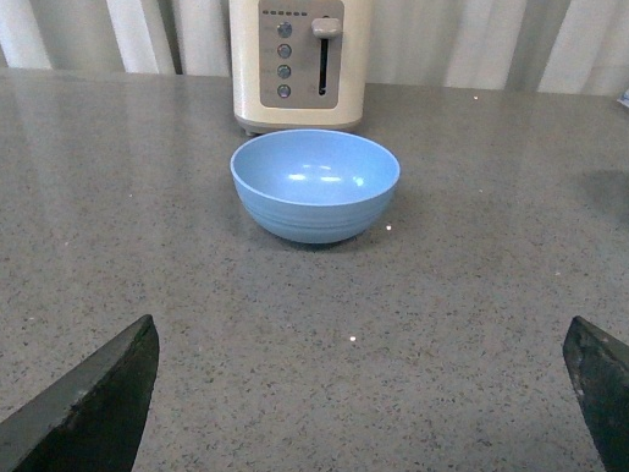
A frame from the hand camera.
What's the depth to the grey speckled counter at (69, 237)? About 15.2 inches.
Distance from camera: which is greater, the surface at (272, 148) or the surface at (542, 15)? The surface at (542, 15).
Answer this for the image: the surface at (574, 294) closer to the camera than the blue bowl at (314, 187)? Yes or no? Yes.
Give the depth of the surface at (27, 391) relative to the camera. About 10.2 inches.
